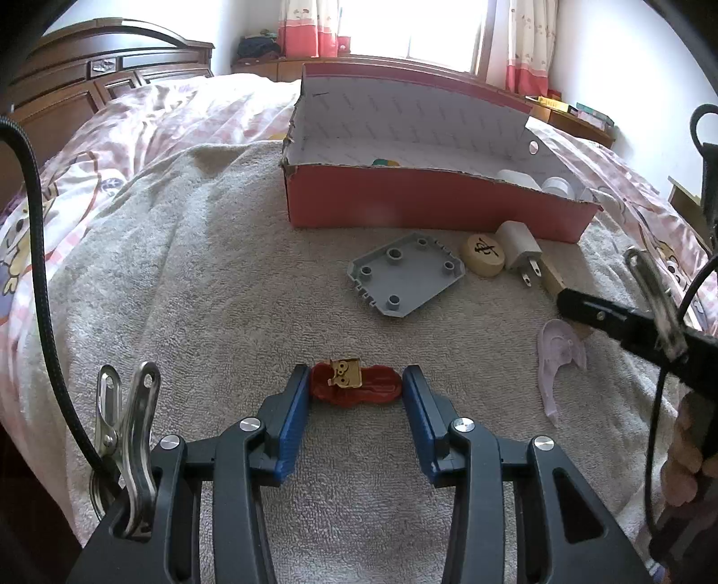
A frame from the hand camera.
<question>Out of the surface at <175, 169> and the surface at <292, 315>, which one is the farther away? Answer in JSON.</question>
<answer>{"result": "surface at <175, 169>"}</answer>
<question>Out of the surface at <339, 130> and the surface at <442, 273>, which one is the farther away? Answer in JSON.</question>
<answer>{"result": "surface at <339, 130>"}</answer>
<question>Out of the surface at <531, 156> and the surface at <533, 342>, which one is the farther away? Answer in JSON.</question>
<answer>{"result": "surface at <531, 156>"}</answer>
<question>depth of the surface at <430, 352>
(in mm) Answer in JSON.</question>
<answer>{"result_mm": 135}</answer>
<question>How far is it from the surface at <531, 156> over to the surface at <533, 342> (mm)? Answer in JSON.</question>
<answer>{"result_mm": 265}</answer>
